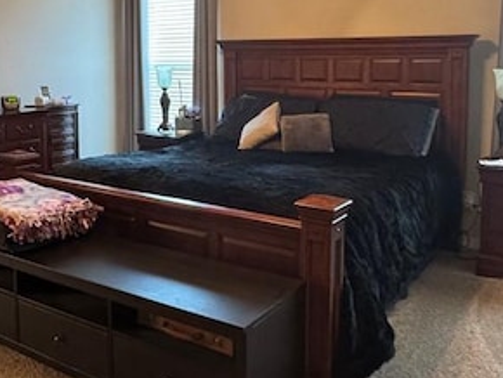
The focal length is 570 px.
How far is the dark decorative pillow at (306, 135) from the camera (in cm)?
392.0
